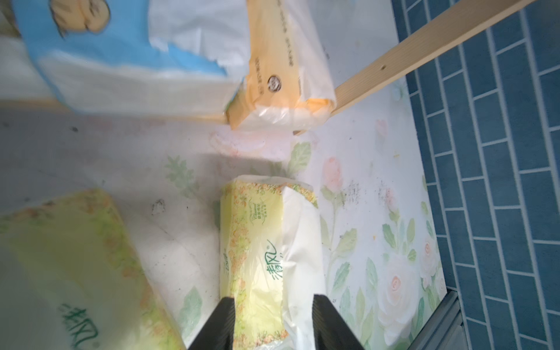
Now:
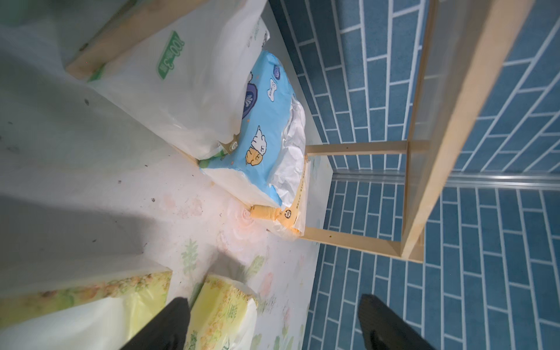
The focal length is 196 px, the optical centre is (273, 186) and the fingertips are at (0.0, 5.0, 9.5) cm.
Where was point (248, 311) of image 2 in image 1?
[289, 203]
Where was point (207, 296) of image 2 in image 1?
[225, 209]
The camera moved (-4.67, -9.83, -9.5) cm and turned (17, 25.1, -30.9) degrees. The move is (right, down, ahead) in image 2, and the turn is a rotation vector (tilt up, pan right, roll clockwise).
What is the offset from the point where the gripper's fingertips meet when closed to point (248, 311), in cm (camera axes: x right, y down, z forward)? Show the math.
Match in image 1: (289, 203)
Lens distortion: small
With the camera's turn undone = (289, 203) rotated by (-17, -25.1, 30.9) degrees = (171, 248)
Disparity in x = 171 - 248 = -77 px
Pixels from centre = 171 - 273 = -102 px
Depth = (focal length * move right - pixels from centre * move ahead) / disparity = (196 * (-4.67) - (-102) * (-9.5)) / (-77) = (-915.32 - 969) / (-77) = -1884.32 / (-77) = 24.5 cm
Right of the camera ≈ -3.1 cm
Down from the camera ≈ 14.5 cm
Offset = (right, down, depth) - fingertips = (-3.1, 14.5, 24.5) - (0.0, 5.0, 9.5) = (-3.1, 9.5, 15.0) cm
Would closing now pinch that exact spot? no
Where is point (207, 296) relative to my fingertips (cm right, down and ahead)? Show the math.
Match in image 1: (225, 209)
Lens distortion: small
With the camera's turn undone = (225, 209) rotated by (-17, -25.1, 30.9) degrees = (85, 217)
Disparity in x = 85 - 207 = -122 px
Pixels from centre = 85 - 273 = -188 px
Depth = (focal length * move right - pixels from centre * move ahead) / disparity = (196 * (-4.67) - (-188) * (-9.5)) / (-122) = (-915.32 - 1786) / (-122) = -2701.32 / (-122) = 22.1 cm
Right of the camera ≈ -7.4 cm
Down from the camera ≈ 11.5 cm
Offset = (right, down, depth) - fingertips = (-7.4, 11.5, 22.1) - (0.0, 5.0, 9.5) = (-7.4, 6.5, 12.6) cm
Would closing now pinch that exact spot? no
